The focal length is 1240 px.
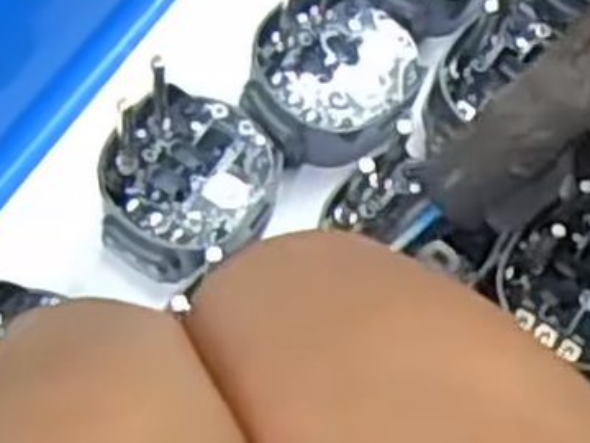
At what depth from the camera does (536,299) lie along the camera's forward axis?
19.1cm

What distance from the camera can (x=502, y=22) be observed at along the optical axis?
0.207 metres

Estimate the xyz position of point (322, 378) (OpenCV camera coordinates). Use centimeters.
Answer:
(0.2, 1.0, 8.1)

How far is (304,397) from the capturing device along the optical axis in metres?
0.080

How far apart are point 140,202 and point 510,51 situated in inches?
2.60

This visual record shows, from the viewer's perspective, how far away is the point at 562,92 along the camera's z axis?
0.168 metres

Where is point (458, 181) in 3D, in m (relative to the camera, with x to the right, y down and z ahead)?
(0.023, -0.006, 0.175)

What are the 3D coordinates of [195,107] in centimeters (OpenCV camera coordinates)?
(-1.6, -1.8, 19.7)

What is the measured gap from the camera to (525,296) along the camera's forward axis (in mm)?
190

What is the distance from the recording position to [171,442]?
2.96 inches

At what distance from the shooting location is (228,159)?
0.194m

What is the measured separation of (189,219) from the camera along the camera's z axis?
0.189m

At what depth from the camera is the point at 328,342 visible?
0.083 m

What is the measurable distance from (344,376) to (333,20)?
12.9 cm

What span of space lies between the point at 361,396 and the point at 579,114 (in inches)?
3.94
